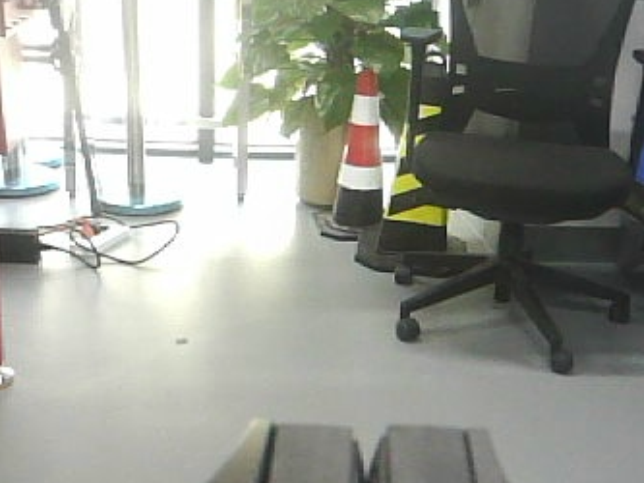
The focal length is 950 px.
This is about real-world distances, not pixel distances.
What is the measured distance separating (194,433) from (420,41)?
103.3 cm

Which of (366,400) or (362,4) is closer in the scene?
(366,400)

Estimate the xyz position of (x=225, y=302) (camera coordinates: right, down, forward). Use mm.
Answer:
(-247, 156, 2453)

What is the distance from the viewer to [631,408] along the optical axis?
1.996m

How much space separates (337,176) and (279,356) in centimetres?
114.0

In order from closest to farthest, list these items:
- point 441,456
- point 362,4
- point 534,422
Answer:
point 441,456, point 534,422, point 362,4

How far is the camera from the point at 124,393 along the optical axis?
1.961 meters

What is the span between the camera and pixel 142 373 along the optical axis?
205.1cm

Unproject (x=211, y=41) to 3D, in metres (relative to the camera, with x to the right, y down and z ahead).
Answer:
(-0.409, -0.747, 3.620)

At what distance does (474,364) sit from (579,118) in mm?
723

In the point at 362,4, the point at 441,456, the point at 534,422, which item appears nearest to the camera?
the point at 441,456

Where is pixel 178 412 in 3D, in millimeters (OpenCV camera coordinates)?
(-284, 341, 1898)

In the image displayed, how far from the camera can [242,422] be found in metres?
1.870

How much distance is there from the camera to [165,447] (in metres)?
1.775

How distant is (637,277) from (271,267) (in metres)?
1.065

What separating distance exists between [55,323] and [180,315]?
0.295 metres

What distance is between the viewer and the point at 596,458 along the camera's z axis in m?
1.799

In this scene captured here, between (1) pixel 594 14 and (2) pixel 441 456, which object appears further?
(1) pixel 594 14

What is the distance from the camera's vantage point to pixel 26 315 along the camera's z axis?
2323mm

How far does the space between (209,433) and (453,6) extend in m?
1.259

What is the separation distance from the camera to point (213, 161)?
378.1cm

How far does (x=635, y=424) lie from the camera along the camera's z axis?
6.337 ft
